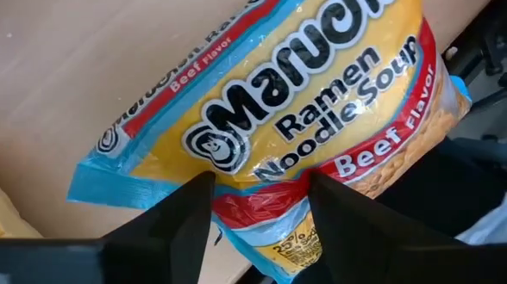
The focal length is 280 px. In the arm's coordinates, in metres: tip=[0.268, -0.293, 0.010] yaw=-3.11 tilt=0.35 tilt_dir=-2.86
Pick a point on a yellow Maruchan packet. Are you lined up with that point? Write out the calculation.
Yellow Maruchan packet: pixel (314, 89)
Going straight down, the gripper lands at: (259, 182)
Offset right in the image ≈ 0.013 m
Offset up in the image ≈ 0.037 m
Image right, in the arm's axes = (cos(yaw), sin(yaw)) = (cos(-3.11), sin(-3.11)) = (-1.000, -0.032)
Image up, in the arm's axes = (-sin(yaw), cos(yaw)) = (0.032, -1.000)
Move = offset right * image right + offset up * image up = 0.013 * (-1.000, -0.032) + 0.037 * (0.032, -1.000) = (-0.012, -0.037) m
Goal = tip + move = (0.268, -0.293) + (-0.012, -0.037) = (0.256, -0.330) m
Length of the move = sqrt((-0.012)^2 + (-0.037)^2) = 0.039 m
Lined up (within 0.02 m)? 0.039 >= 0.02, so no
